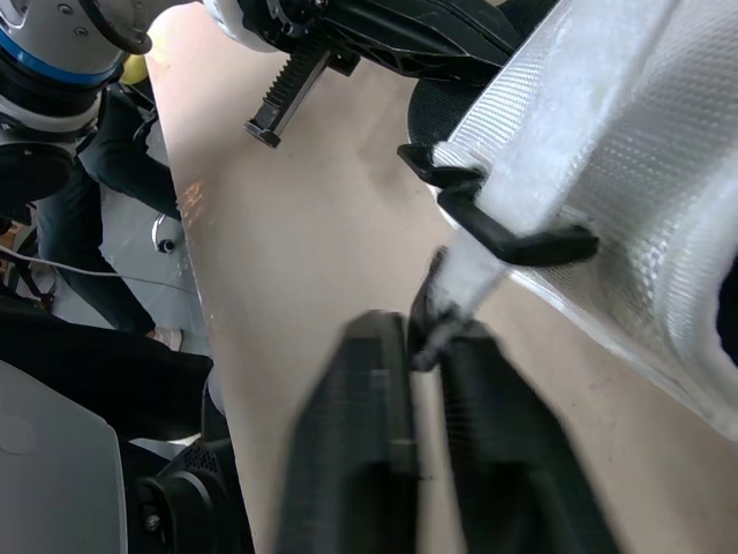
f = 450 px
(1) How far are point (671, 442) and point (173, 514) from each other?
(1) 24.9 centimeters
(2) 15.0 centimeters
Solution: 1
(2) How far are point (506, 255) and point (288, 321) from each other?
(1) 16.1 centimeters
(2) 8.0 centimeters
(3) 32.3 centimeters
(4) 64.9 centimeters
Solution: 1
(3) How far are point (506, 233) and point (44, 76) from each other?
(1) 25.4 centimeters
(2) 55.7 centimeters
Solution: 1
